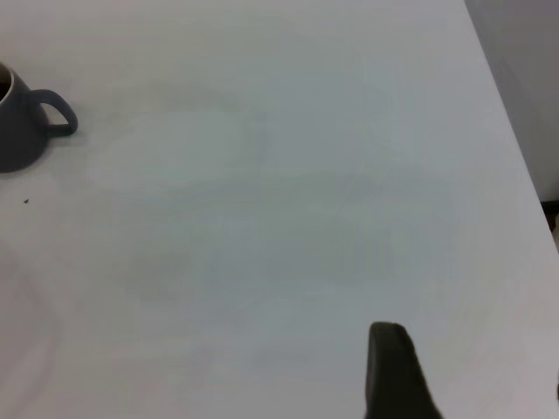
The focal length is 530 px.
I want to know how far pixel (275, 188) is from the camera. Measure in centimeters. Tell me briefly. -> Close to 56 centimeters.
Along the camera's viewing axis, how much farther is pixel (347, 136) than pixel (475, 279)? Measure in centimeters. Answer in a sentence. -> It's 8 centimeters deeper.
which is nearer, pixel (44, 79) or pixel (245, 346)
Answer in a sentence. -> Pixel (245, 346) is nearer.
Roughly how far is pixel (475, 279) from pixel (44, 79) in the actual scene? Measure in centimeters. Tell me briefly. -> 52 centimeters or so.
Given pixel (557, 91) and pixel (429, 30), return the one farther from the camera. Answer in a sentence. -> That would be pixel (557, 91).
